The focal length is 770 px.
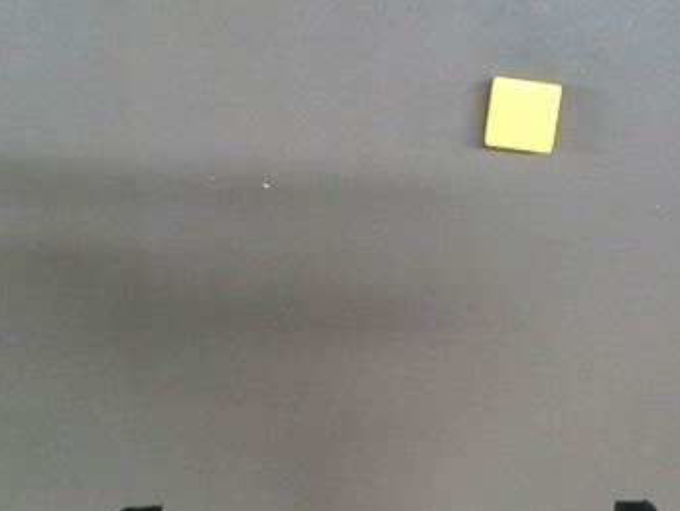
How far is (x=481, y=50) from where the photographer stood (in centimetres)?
57.8

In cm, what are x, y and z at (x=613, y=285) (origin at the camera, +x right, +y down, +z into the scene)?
(22.4, 2.4, 60.2)

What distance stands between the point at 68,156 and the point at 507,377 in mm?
410

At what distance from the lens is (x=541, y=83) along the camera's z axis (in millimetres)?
575

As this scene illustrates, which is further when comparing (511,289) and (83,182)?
(83,182)

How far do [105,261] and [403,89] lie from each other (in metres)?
0.293

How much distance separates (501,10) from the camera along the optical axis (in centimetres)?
56.8

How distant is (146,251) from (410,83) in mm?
264

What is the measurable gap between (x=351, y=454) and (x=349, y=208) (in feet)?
0.725

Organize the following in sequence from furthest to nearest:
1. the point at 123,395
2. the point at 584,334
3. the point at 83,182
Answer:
the point at 123,395, the point at 83,182, the point at 584,334

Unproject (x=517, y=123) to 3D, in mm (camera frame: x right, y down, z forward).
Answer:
(130, -97, 545)

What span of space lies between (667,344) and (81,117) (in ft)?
1.695

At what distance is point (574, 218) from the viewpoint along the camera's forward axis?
59.5 centimetres

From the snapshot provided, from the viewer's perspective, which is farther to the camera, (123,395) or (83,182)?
(123,395)

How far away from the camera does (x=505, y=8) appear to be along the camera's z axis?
56.7 centimetres

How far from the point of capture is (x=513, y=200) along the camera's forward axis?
60.1cm

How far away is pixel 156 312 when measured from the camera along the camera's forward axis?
0.682 m

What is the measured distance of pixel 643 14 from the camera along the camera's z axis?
54.8 centimetres

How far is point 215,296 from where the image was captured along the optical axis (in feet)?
2.192

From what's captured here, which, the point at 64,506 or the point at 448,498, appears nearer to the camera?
the point at 448,498

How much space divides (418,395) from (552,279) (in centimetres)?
15.3

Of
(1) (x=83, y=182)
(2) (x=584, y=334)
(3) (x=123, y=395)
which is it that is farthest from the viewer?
(3) (x=123, y=395)

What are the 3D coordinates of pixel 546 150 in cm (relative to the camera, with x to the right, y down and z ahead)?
(15.1, -7.6, 54.2)
